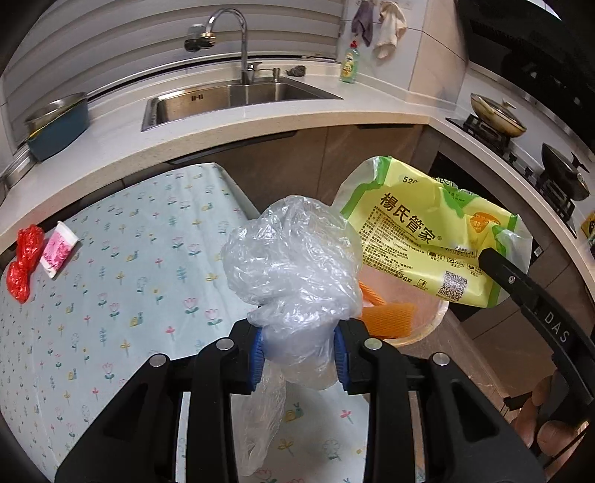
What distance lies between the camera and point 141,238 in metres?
0.279

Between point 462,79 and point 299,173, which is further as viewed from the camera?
point 462,79

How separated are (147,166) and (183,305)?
29.9cm

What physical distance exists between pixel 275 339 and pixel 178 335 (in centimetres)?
16.7

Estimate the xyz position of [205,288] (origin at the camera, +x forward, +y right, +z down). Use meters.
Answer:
(0.242, -0.106, 0.053)

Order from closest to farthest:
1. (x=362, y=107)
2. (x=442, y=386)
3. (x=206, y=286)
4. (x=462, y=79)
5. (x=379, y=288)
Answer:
(x=442, y=386), (x=206, y=286), (x=379, y=288), (x=362, y=107), (x=462, y=79)

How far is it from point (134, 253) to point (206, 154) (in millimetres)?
251

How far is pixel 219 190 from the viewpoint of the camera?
354 millimetres

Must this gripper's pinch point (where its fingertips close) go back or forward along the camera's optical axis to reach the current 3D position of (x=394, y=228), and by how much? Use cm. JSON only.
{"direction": "forward", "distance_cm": 2.8}

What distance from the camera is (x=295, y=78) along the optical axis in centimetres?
81.1

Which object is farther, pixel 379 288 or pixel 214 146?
pixel 379 288

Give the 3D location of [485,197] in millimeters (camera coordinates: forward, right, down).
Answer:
(637, 703, -166)

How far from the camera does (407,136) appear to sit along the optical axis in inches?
29.17

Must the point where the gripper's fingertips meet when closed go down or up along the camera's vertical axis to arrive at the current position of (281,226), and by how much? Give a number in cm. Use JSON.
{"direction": "up", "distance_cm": 4.2}

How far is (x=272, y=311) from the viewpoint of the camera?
0.326ft

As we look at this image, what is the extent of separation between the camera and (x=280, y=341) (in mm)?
93

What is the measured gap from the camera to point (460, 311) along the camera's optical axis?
0.913 metres

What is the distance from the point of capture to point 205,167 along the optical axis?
0.405m

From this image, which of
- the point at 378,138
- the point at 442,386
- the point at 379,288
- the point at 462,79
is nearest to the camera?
the point at 442,386

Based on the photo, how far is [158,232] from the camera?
28.9cm

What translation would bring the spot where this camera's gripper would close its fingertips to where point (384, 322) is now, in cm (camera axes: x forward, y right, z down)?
(17.6, 12.7, 8.5)

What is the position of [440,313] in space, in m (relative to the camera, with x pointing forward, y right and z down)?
(0.259, 0.195, 0.098)

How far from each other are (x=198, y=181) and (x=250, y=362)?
0.371 meters

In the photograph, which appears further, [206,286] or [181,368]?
[206,286]

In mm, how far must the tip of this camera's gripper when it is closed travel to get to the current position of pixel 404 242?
90

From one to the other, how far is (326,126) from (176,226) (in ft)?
1.448

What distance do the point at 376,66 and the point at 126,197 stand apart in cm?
109.6
